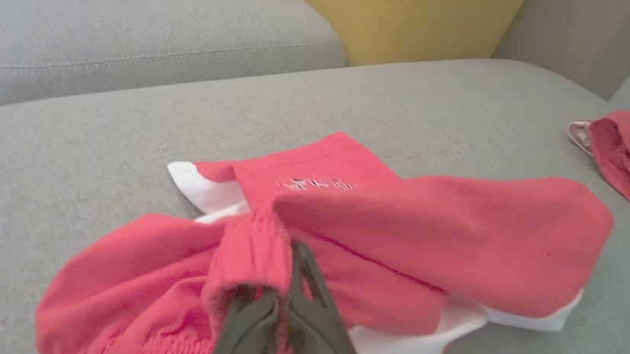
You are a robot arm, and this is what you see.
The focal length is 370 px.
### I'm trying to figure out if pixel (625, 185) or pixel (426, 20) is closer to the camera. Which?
Pixel (625, 185).

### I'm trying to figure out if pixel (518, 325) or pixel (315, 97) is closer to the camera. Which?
Pixel (518, 325).

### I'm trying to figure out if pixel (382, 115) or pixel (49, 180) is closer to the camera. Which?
Pixel (49, 180).

